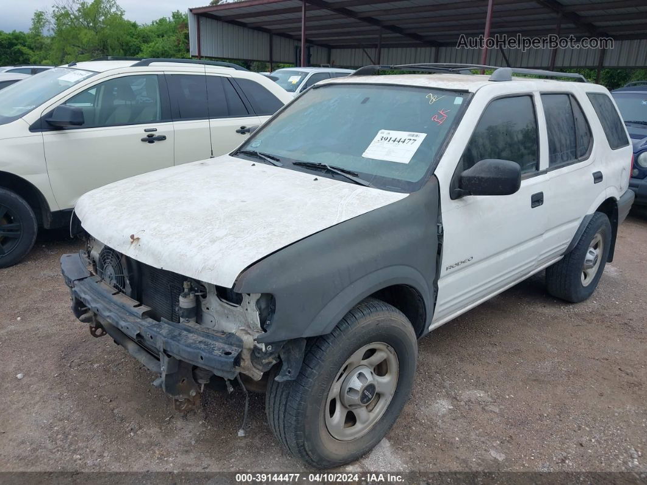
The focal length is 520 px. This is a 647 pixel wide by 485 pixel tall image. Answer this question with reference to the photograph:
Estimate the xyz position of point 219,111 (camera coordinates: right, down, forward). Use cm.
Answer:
(-120, -151, 602)

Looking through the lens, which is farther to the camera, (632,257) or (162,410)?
(632,257)

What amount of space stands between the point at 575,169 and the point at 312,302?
9.06 feet

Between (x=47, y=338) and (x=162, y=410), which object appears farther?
(x=47, y=338)

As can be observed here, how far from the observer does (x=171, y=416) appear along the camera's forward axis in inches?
117

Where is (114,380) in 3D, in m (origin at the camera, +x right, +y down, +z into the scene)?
(-1.31, 0.87, 3.26)

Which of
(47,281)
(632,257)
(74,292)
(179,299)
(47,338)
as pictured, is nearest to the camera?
(179,299)

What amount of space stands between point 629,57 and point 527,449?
19287mm

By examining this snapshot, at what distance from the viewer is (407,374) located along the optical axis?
2.78 m

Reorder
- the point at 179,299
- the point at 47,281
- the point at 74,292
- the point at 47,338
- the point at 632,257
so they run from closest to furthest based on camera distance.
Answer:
the point at 179,299 < the point at 74,292 < the point at 47,338 < the point at 47,281 < the point at 632,257

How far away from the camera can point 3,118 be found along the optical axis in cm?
484

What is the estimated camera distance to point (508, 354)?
380 centimetres

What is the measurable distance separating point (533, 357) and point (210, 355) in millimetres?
2614

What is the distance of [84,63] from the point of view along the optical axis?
18.9ft

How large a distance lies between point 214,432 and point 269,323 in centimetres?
107

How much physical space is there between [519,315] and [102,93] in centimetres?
449

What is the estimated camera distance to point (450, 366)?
3584 millimetres

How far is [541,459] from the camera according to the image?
8.98ft

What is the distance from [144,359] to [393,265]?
1.31m

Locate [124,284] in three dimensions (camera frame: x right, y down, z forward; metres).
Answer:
(-1.04, 0.22, 2.71)

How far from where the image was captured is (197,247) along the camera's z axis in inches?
88.8

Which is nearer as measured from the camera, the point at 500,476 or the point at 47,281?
the point at 500,476

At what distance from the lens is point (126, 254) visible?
245cm
